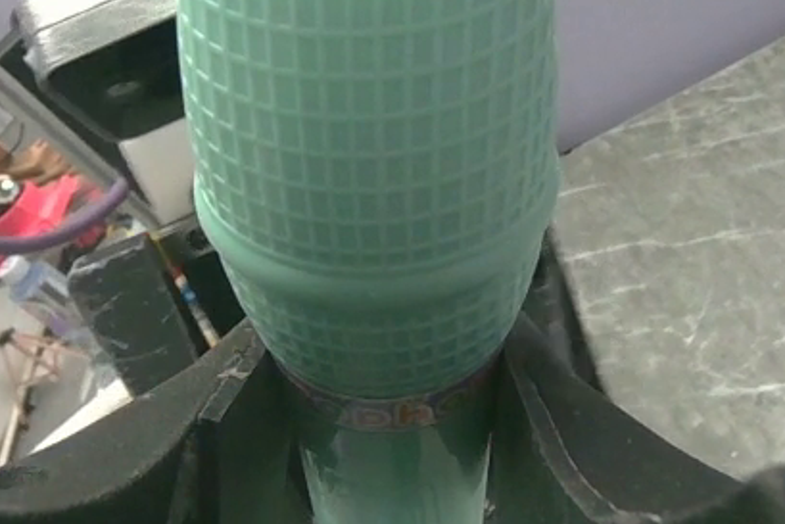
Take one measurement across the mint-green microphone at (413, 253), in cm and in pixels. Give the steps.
Physical span ≈ 3.5 cm
Endpoints: (223, 257), (538, 251)
Span in the image = √((538 − 223)² + (257 − 251)²) = 315 px
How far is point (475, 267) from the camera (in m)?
0.089
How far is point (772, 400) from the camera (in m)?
0.514
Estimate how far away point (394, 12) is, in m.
0.072
